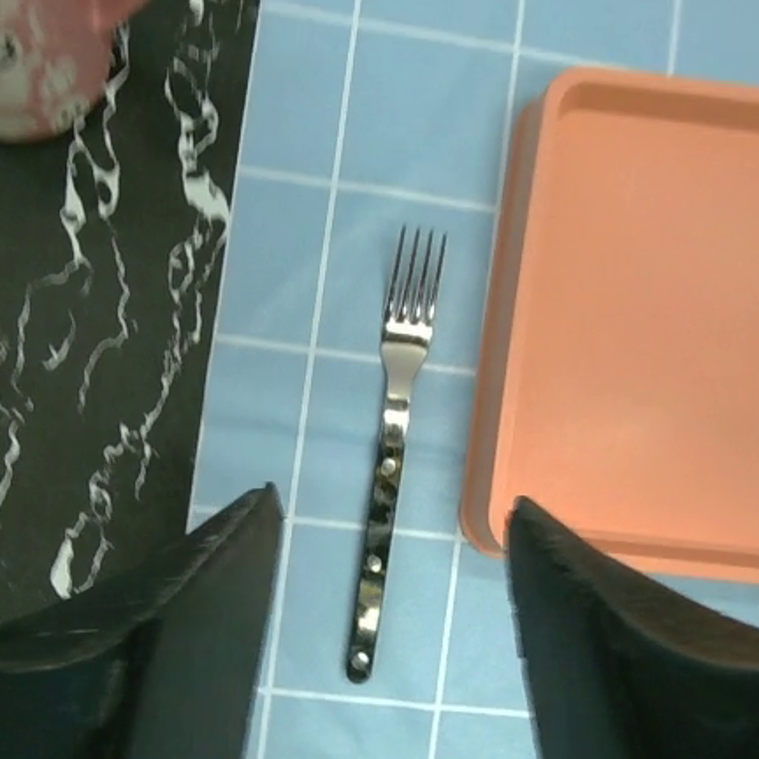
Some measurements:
Q1. The marble at (32, 285): left or right of the hand?
A1. left

Q2. Which way is the fork at (415, 278) from the fingertips, left or right, and how far? Use mm. Roughly is fine. Leave out the unit. Positive means right.
A2. +10

Q3. how much distance between gripper fingers and the tray at (722, 383)
Use mm. Roughly is fine. Leave out the unit.
A3. 251

Q4. Depth reading at the fork at (415, 278)? Use mm. Roughly is fine. Leave out the unit.
A4. 335

Q5. How much further along its pointing direction must the tool tip go to reach the level of the marble at (32, 285)? Use mm. Roughly is fine. Leave out the unit.
A5. 172

